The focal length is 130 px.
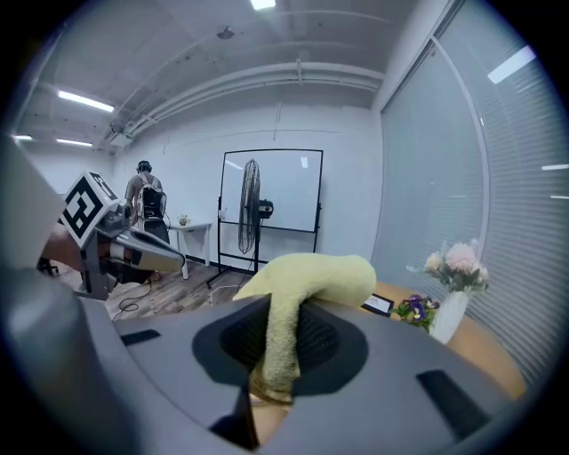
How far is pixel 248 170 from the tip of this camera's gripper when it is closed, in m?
1.155

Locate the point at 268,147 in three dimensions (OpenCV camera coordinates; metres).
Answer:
(-0.255, -1.162, 1.706)

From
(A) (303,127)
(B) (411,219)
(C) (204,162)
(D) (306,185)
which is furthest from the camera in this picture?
(C) (204,162)

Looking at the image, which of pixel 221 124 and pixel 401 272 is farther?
pixel 221 124

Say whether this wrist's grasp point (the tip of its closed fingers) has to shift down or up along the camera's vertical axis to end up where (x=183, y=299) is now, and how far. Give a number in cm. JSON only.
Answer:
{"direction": "down", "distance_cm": 75.0}

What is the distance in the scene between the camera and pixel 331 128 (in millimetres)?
1540

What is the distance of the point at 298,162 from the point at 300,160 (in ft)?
0.119

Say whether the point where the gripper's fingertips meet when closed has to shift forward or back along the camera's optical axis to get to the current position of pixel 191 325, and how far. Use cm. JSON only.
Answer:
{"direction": "back", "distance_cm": 5.8}

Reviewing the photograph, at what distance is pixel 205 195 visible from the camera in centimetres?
192.5

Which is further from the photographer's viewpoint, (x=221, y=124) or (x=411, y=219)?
(x=221, y=124)

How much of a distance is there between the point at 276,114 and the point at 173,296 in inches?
110.70

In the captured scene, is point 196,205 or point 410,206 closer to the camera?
point 410,206

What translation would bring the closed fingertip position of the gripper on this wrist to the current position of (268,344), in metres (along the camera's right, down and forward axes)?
(-0.008, 0.045, -0.014)

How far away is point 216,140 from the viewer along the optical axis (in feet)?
5.951

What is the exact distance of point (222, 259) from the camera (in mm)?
2053

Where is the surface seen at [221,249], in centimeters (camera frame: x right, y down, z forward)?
(-100.8, 31.5, 196.7)

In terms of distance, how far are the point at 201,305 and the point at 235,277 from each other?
0.694m

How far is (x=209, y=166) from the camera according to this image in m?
1.869

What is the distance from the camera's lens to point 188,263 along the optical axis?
79.40 inches

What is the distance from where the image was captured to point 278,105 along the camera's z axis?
161.4 centimetres

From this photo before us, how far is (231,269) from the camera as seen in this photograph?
6.668 ft

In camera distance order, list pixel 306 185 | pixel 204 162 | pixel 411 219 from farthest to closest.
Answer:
pixel 204 162 > pixel 306 185 > pixel 411 219

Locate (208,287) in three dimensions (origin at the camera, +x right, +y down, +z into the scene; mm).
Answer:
(-1012, 761, 1522)

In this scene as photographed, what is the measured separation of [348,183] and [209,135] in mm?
2340

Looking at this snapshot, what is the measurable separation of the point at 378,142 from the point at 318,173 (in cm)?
90.7

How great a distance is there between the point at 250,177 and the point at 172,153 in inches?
95.99

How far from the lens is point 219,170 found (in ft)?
6.061
